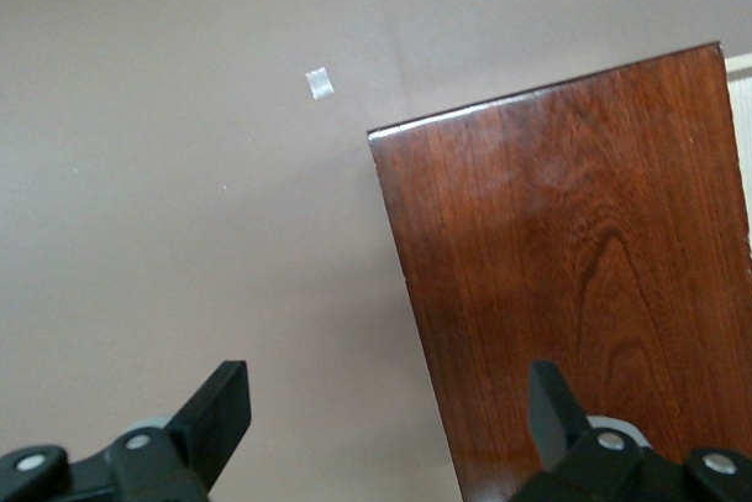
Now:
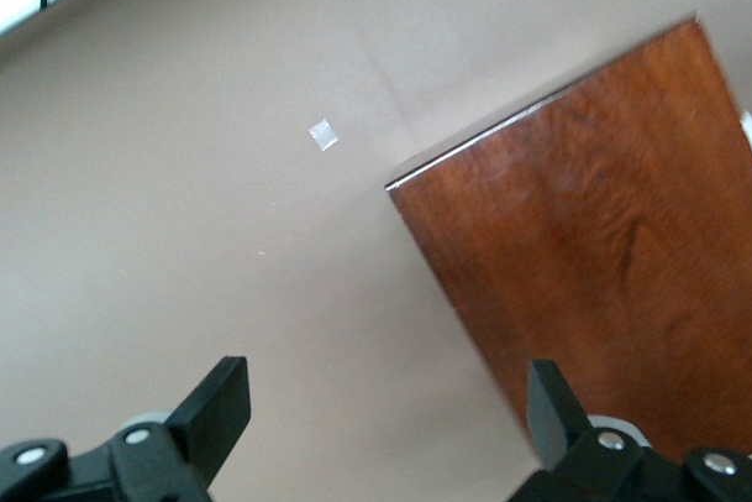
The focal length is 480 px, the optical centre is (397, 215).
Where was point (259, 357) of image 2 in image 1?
[196, 295]
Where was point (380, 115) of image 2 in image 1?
[382, 79]
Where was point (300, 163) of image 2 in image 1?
[289, 107]
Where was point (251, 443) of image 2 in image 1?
[164, 382]
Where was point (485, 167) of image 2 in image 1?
[474, 138]
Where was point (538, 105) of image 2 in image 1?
[544, 91]
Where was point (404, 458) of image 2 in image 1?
[317, 434]
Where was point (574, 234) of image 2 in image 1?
[546, 230]
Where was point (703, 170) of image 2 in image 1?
[688, 198]
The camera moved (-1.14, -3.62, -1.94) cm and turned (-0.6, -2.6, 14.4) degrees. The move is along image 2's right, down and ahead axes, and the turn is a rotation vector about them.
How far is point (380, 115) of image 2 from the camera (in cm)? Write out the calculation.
Same point in image 1: (382, 79)
Lens distortion: small
Without the rotation = (382, 79) rotated by (0.6, 2.6, -14.4) degrees = (370, 79)
Disparity in y = 79 - 115 = -36 px
Pixels from centre = 79 - 215 = -136 px
Depth = (focal length · move down - pixels from centre · move ahead) / disparity = (480 · (-3.62) - (-136) · (-1.94)) / (-36) = (-1737.6 - 263.84) / (-36) = -2001.44 / (-36) = 55.6 cm
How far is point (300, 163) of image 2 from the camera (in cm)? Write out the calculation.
Same point in image 1: (289, 107)
Lens distortion: small
Without the rotation = (289, 107) rotated by (0.6, 2.6, -14.4) degrees = (287, 130)
Disparity in y = 130 - 163 = -33 px
Pixels from centre = 130 - 215 = -85 px
Depth = (focal length · move down - pixels from centre · move ahead) / disparity = (480 · (-3.62) - (-85) · (-1.94)) / (-33) = (-1737.6 - 164.9) / (-33) = -1902.5 / (-33) = 57.7 cm
